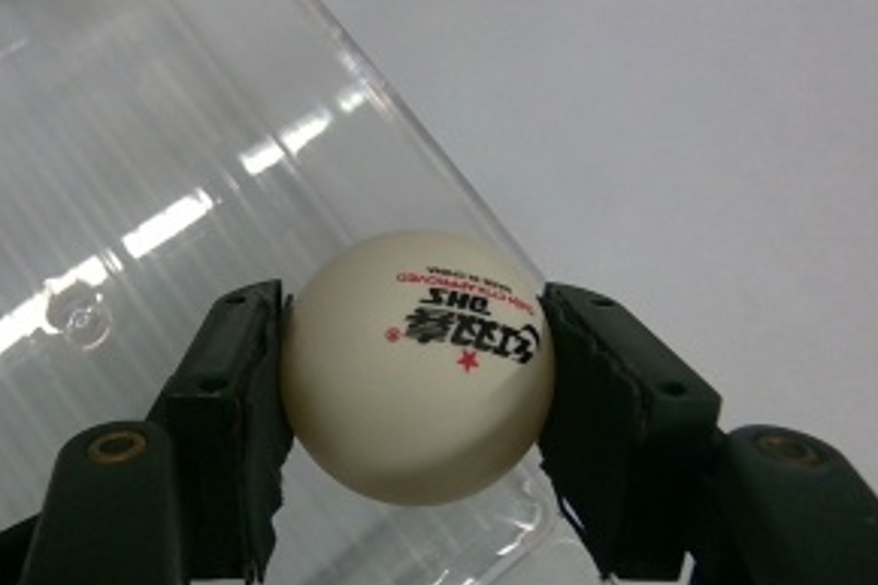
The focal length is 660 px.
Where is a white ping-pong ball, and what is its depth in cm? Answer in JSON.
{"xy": [416, 362], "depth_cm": 8.7}
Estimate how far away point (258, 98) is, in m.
0.200
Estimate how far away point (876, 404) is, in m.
0.203
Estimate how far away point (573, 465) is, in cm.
8.8
